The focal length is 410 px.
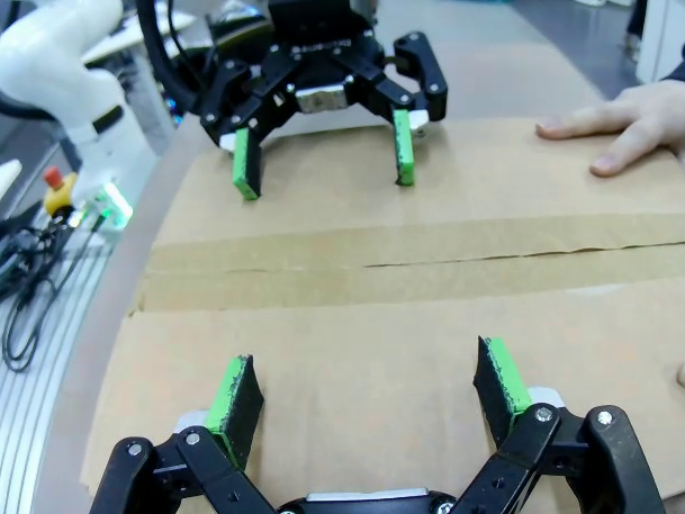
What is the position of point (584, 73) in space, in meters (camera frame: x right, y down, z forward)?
(1.484, -1.139, 2.030)

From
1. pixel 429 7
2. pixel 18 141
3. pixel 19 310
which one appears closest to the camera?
pixel 19 310

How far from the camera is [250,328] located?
17.2 centimetres

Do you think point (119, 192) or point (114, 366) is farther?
point (119, 192)

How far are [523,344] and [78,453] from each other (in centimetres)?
32.1

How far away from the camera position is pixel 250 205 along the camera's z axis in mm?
228

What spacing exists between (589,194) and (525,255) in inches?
2.57

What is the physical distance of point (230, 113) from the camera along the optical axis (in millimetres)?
243

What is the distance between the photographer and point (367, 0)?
234 millimetres

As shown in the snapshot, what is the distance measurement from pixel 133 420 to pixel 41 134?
11.903 feet

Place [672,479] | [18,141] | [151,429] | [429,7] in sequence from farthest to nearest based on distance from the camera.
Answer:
[429,7]
[18,141]
[151,429]
[672,479]

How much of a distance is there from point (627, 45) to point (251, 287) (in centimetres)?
331.8

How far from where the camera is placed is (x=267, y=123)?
24.6 cm

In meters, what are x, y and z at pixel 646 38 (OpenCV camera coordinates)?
(1.713, -1.250, 1.603)

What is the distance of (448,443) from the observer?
0.417 ft

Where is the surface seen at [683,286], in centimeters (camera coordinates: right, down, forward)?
(16.3, 1.3, 14.7)

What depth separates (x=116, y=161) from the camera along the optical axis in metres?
0.558

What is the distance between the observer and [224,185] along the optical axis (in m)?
0.245

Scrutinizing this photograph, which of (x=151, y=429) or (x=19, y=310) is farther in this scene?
(x=19, y=310)

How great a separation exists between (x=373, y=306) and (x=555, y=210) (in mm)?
109

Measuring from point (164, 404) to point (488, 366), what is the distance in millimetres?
127

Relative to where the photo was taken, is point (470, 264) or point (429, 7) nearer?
point (470, 264)

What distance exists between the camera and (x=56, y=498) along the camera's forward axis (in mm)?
221
